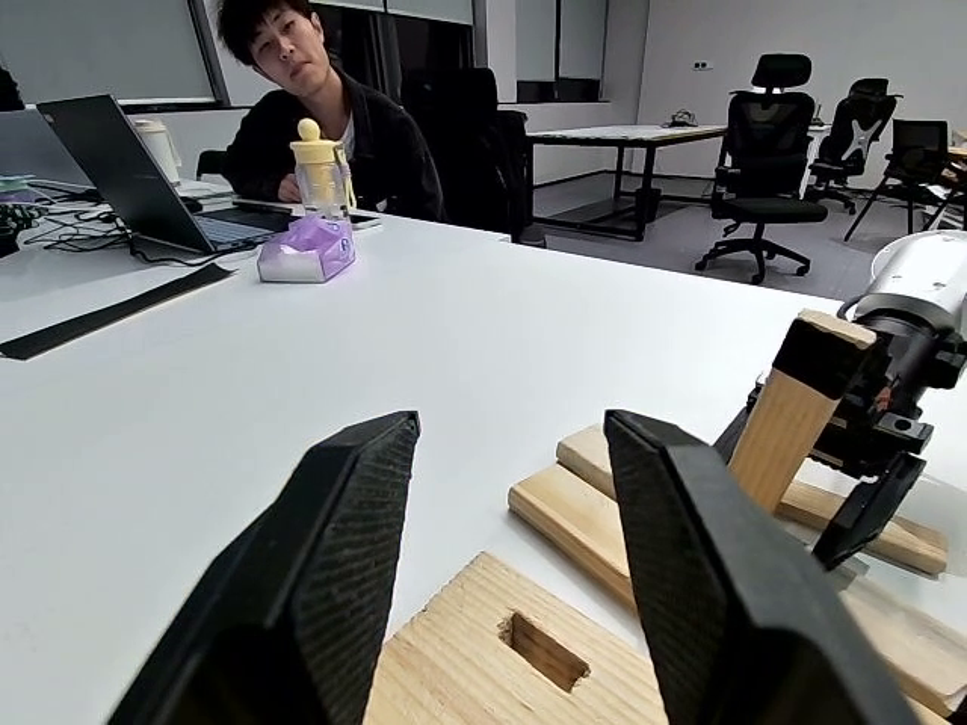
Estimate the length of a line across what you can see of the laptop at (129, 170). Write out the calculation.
Actual span ≈ 38.9 cm
Edges: (38, 107), (240, 246)
Span in pixels = sqrt((240 - 38)^2 + (246 - 107)^2) = 245 px
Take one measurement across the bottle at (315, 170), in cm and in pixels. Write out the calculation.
Actual span ≈ 7.5 cm
Edges: (297, 174), (342, 165)
Span in pixels = sqrt((342 - 297)^2 + (174 - 165)^2) = 46 px
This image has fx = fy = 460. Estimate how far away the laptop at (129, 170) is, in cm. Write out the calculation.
Depth = focal length * actual span / span in pixels = 460 * 38.9 / 245 = 73.0 cm
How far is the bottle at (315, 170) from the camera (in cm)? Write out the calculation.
Depth = focal length * actual span / span in pixels = 460 * 7.5 / 46 = 75.0 cm
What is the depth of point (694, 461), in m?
0.072
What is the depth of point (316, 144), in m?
0.757
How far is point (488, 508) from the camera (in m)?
0.276
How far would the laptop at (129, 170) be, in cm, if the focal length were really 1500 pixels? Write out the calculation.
Depth = focal length * actual span / span in pixels = 1500 * 38.9 / 245 = 238.2 cm
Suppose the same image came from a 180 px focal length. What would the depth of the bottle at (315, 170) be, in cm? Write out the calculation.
Depth = focal length * actual span / span in pixels = 180 * 7.5 / 46 = 29.3 cm
